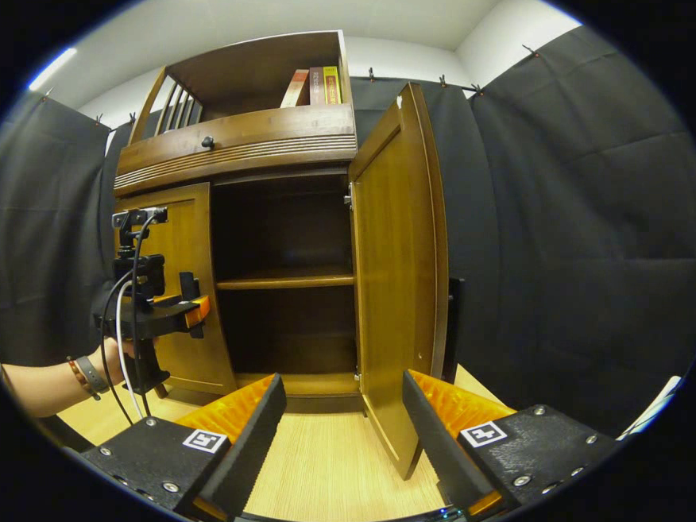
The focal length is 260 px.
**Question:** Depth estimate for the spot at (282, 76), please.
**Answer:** 396 millimetres

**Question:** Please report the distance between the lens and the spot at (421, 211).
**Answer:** 123 millimetres

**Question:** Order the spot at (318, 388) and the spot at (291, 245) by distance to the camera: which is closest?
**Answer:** the spot at (318, 388)

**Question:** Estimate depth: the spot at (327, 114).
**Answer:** 263 millimetres

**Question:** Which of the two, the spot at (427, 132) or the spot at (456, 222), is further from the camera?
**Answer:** the spot at (456, 222)

